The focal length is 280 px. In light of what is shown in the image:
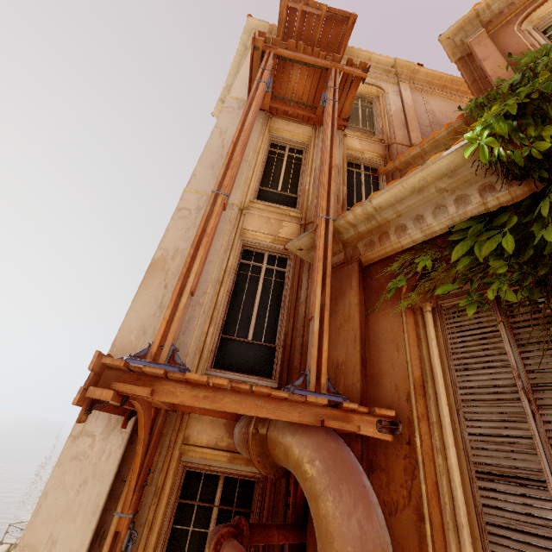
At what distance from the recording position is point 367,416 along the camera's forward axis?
8.71 feet

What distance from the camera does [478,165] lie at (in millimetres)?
2832

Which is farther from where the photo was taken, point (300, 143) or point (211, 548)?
point (300, 143)

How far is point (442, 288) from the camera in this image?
2.97 meters

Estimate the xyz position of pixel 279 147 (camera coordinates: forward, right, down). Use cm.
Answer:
(781, 9, -363)

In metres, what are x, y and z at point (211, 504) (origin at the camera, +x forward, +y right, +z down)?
(3.61, -0.84, 2.99)

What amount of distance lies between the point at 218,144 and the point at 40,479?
108737mm

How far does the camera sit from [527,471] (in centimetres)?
217

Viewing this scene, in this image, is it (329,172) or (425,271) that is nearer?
(425,271)

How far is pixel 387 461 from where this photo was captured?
8.87 ft

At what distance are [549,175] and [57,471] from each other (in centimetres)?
595

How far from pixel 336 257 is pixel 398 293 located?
117cm

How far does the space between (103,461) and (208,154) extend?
5831 mm

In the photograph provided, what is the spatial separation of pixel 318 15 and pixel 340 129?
3.87 metres

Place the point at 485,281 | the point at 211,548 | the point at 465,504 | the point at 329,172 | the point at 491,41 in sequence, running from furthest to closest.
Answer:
the point at 491,41 > the point at 329,172 > the point at 485,281 > the point at 465,504 > the point at 211,548

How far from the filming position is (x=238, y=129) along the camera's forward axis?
15.2ft

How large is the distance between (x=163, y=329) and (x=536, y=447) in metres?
3.32

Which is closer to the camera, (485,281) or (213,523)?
(485,281)

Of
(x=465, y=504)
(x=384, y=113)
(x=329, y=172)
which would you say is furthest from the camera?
(x=384, y=113)

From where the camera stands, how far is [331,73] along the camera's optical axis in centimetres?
641

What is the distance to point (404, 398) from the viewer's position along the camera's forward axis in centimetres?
284

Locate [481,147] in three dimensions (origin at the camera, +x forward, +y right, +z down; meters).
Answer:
(2.70, 2.01, -1.25)

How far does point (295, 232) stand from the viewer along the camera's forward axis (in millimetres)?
5922
